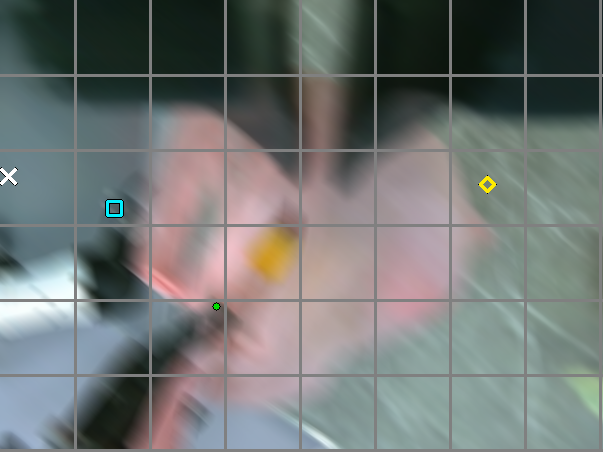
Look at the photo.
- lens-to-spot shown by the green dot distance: 11.6 inches.
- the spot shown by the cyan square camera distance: 23.9 inches.
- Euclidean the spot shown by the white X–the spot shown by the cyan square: 11.4 inches.
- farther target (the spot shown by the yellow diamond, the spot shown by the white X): The spot shown by the white X.
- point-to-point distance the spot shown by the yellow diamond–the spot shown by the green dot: 11.1 inches.
